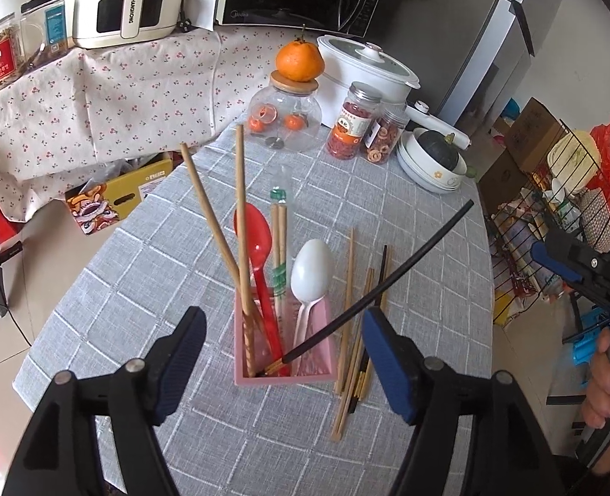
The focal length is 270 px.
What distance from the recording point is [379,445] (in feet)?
0.800

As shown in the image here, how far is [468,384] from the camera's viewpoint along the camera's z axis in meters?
0.068

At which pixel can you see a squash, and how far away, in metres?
[437,148], 0.462 metres

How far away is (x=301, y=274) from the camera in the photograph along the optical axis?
7.77 inches

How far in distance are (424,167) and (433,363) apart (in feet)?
1.643

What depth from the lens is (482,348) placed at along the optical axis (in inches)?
14.00

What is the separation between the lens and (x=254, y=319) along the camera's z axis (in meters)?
0.204

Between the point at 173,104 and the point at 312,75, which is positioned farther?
the point at 173,104

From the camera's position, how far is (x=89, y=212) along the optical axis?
1.517 ft

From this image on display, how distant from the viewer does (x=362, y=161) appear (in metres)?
0.512

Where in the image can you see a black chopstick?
(382, 289)

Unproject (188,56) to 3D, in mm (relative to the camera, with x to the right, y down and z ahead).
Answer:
(-230, -394, 407)

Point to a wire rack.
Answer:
[534,212]

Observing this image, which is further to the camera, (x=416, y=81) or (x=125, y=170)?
(x=125, y=170)

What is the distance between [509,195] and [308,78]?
3.596 feet

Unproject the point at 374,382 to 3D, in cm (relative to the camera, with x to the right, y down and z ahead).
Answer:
(8.6, 16.2, 28.7)

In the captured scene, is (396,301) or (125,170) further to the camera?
(125,170)

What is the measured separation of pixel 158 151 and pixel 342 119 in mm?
402

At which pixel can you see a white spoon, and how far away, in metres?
(312,269), 0.196 metres

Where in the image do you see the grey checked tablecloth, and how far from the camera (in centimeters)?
[164,273], 28.2 centimeters

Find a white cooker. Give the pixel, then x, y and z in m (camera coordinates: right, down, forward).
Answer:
[364,77], at (0.117, -0.310, 0.413)

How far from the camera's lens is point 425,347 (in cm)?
33.3

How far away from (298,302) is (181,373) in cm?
14.4
